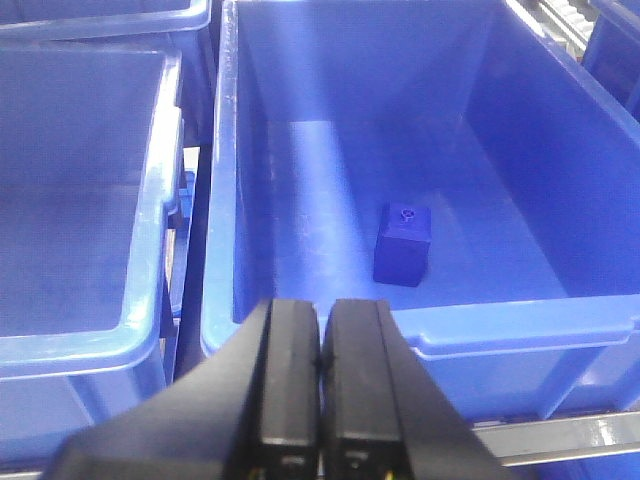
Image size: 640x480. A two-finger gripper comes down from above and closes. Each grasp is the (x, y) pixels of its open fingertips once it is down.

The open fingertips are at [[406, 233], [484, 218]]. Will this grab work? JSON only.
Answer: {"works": false, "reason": "finger_hits_object"}

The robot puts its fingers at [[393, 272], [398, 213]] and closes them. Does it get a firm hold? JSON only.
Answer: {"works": true}

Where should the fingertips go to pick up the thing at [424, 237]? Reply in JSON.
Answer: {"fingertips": [[366, 235], [437, 246]]}

